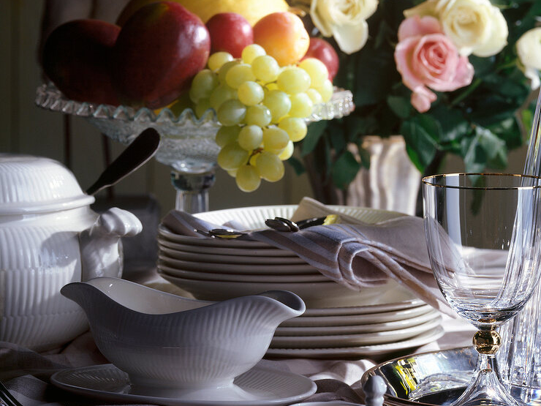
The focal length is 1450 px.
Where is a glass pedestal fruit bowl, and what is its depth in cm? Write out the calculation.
Location: (175, 137)
Opposite edges: (35, 103), (349, 113)
Apparent size = sqrt((349 - 35)^2 + (113 - 103)^2) = 314 px
True size: about 27.6 cm
Depth = focal length * true size / apparent size = 1450 * 27.6 / 314 = 127.5 cm
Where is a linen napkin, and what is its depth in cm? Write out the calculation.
Location: (351, 248)
Opposite edges: (169, 211), (449, 260)
Apparent size = sqrt((449 - 169)^2 + (260 - 211)^2) = 284 px
True size: about 20.7 cm
Depth = focal length * true size / apparent size = 1450 * 20.7 / 284 = 105.7 cm
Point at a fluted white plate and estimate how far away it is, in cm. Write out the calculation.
Location: (224, 400)
Opposite edges: (53, 382), (311, 393)
Apparent size = sqrt((311 - 53)^2 + (393 - 382)^2) = 258 px
True size: about 16.8 cm
Depth = focal length * true size / apparent size = 1450 * 16.8 / 258 = 94.4 cm
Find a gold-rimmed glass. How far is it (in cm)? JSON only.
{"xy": [486, 260], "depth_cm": 87.7}
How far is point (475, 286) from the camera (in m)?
0.880
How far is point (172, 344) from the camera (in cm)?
90.0
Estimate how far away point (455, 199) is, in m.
0.877
